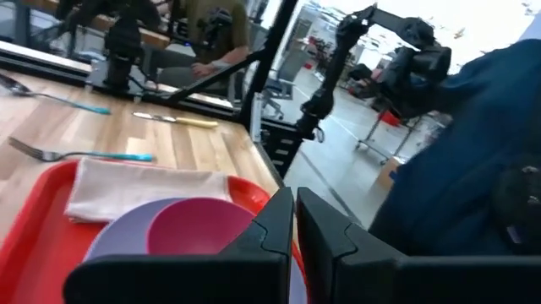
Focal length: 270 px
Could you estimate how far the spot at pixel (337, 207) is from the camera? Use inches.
87.2 inches

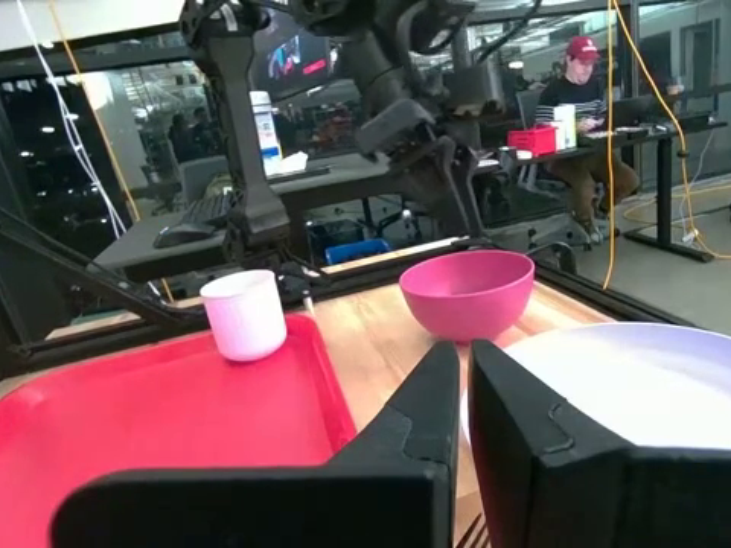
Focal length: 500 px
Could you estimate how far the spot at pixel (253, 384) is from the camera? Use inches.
21.4 inches

